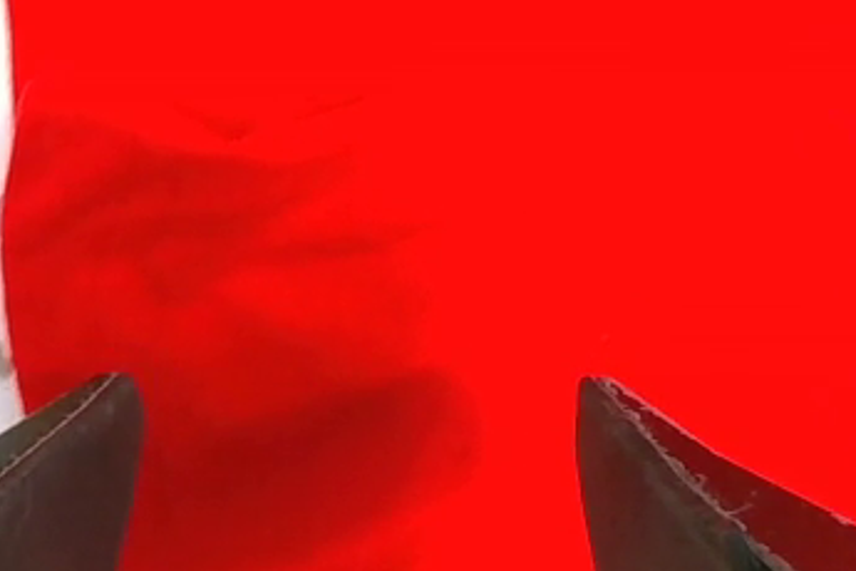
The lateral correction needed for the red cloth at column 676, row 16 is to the right.
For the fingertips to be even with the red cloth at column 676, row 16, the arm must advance 8.2 centimeters.
